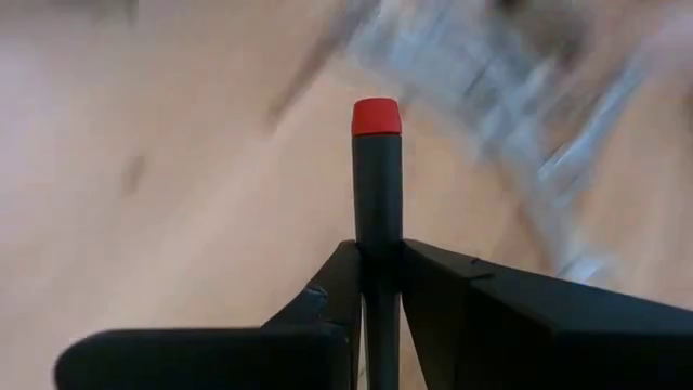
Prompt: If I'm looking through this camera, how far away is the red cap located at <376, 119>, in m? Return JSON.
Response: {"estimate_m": 0.096}

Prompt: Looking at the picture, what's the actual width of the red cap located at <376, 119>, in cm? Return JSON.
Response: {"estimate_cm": 1.3}

